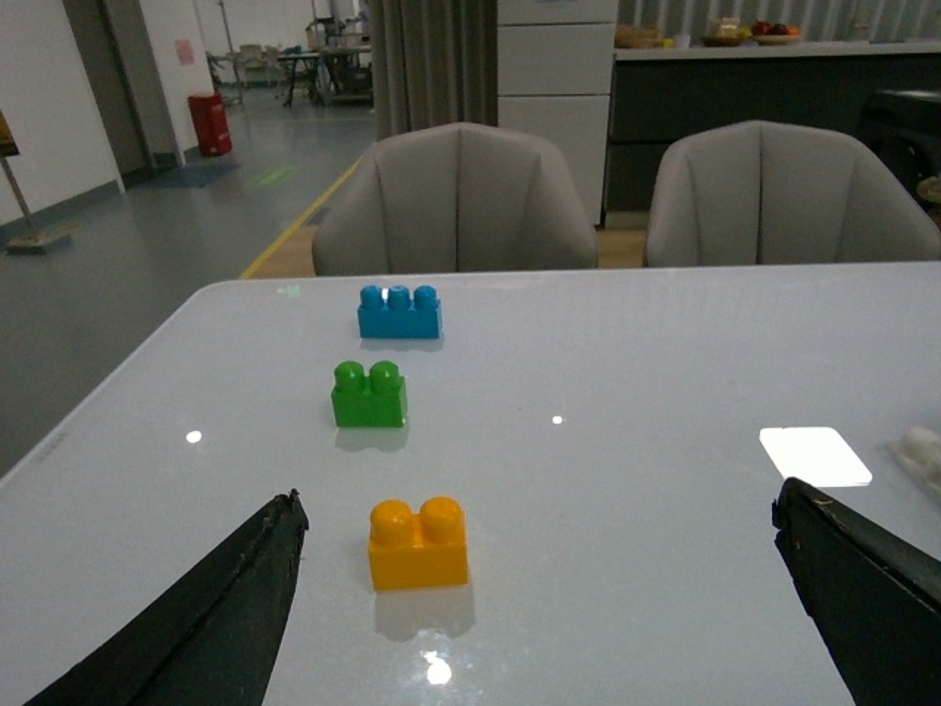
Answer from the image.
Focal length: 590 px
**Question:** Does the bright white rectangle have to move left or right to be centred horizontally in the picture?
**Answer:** left

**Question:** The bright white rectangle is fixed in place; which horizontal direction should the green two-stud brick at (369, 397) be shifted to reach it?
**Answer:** right

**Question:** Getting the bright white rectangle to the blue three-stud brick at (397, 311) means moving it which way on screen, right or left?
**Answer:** left

